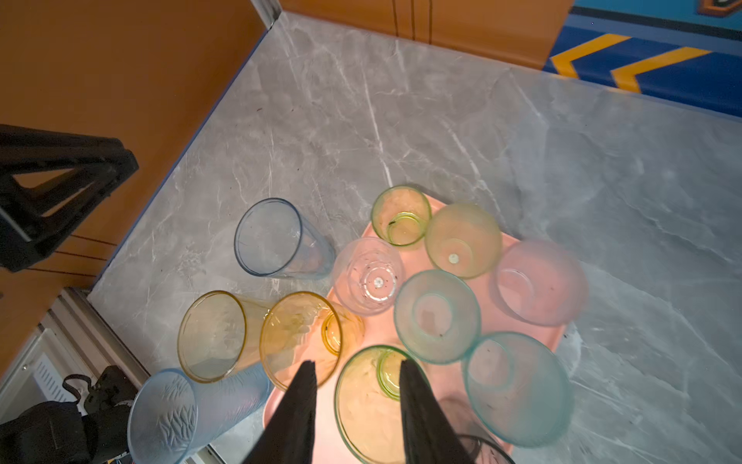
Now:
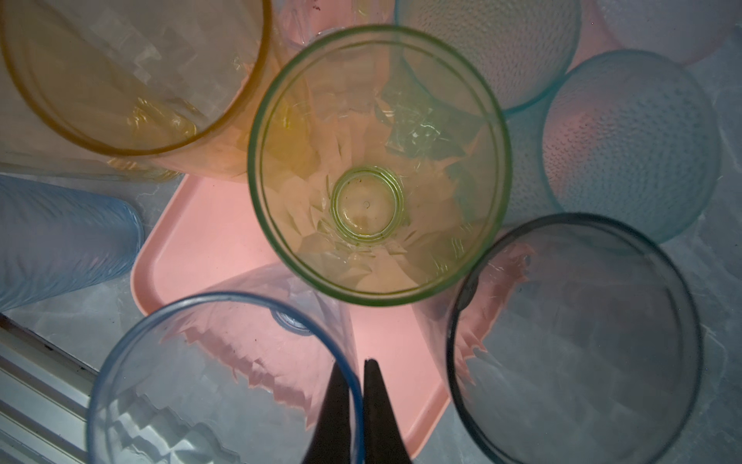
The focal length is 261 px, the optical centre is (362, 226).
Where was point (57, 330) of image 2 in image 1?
[219, 442]
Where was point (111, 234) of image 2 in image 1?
[258, 387]
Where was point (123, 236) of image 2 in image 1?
[262, 387]
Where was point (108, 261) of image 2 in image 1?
[254, 404]
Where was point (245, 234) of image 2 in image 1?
[325, 387]
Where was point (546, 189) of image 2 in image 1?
[473, 405]
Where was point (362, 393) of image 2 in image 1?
on the gripper
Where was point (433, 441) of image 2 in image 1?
out of view
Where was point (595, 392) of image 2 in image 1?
out of view
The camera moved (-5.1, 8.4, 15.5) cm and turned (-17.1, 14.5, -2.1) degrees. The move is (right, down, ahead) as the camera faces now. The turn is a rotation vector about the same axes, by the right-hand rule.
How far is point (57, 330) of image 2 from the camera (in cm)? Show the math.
Same point in image 1: (219, 442)
Lens distortion: small, but non-square pixels can throw off triangulation
Depth ≈ 21.9 cm
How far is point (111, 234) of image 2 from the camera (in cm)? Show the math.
Same point in image 1: (258, 387)
Lens distortion: small, but non-square pixels can throw off triangulation
Depth ≈ 19.1 cm
